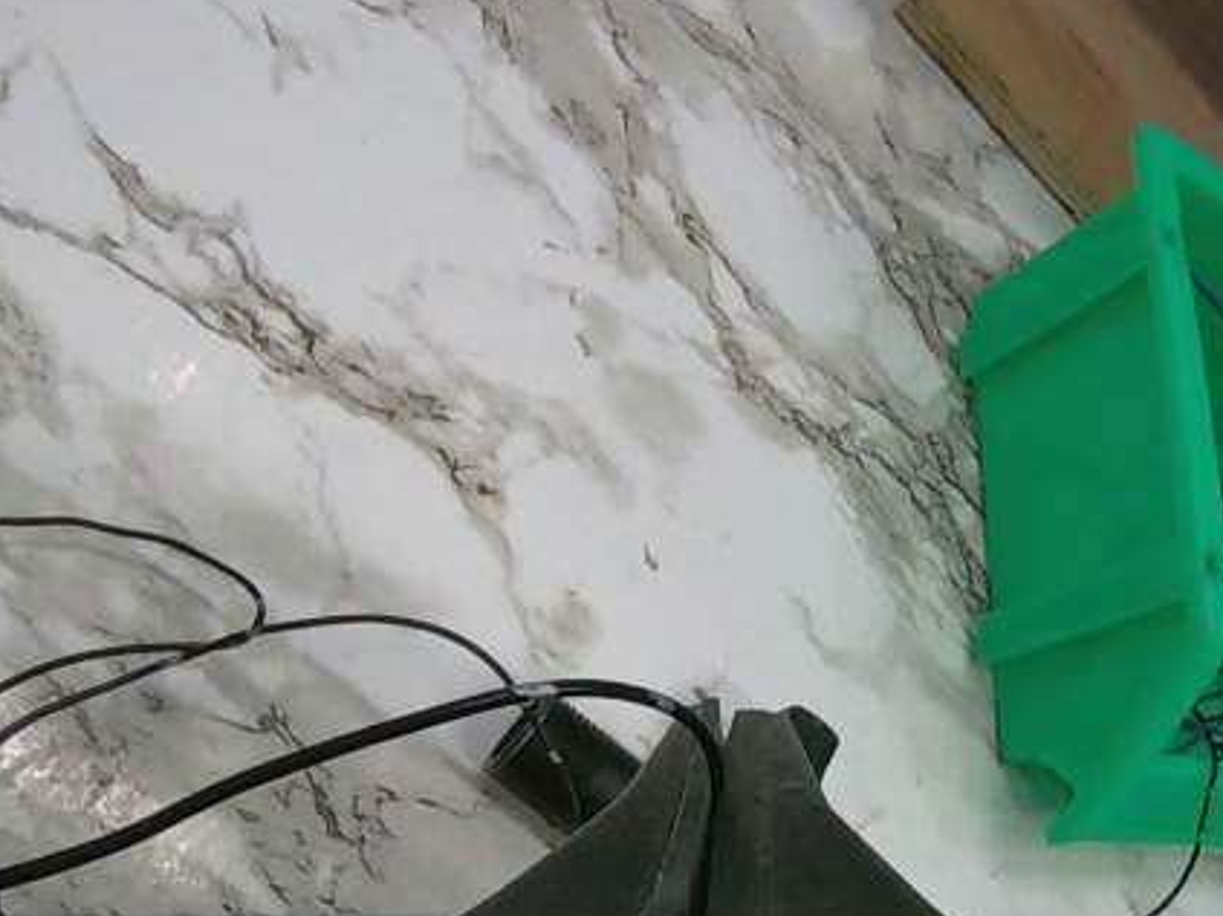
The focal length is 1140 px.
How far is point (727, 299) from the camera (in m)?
0.299
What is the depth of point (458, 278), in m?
0.255
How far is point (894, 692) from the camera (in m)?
0.295
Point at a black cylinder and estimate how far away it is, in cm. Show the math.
Location: (562, 758)
Endpoints: (529, 804), (593, 726)
Size in the image = sqrt((593 - 529)^2 + (804 - 726)^2) = 101 px
Actual size: about 1.9 cm
Distance = focal length * actual size / size in the image = 1140 * 1.9 / 101 = 21.4 cm
